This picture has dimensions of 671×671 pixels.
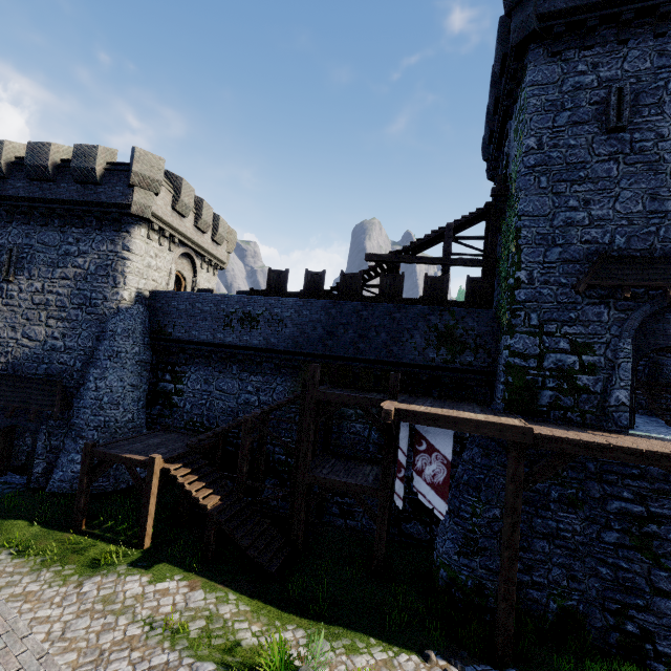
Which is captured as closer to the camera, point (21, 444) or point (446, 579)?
point (446, 579)

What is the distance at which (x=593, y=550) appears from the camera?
9.96 metres

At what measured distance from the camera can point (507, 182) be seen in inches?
555

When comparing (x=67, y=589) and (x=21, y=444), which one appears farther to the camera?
(x=21, y=444)

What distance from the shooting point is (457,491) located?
11.4 meters

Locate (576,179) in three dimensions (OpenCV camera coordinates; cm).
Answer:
(838, -542, 1169)

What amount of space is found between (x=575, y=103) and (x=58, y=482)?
2618cm

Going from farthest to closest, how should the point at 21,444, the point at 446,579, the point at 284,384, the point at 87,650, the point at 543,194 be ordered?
the point at 21,444 > the point at 284,384 > the point at 543,194 > the point at 446,579 > the point at 87,650

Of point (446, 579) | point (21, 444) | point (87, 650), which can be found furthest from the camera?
point (21, 444)

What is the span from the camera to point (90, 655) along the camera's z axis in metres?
7.71

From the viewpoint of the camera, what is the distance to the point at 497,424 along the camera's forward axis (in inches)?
359

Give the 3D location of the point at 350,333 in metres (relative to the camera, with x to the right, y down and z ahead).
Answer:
(0.70, -0.07, 15.54)

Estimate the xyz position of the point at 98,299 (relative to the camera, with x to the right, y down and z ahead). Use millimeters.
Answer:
(-12055, -1836, 17031)

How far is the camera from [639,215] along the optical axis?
36.1ft

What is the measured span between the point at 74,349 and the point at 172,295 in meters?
5.35

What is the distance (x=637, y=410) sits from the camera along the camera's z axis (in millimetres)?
16938

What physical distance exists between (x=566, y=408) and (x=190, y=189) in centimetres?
2147

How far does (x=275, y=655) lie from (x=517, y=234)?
1412 centimetres

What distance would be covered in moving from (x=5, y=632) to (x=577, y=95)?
1856 centimetres

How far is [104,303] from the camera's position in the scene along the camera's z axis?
55.7 ft

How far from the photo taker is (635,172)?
11133mm

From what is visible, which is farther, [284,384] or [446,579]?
[284,384]

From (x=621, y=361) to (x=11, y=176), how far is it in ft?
92.3
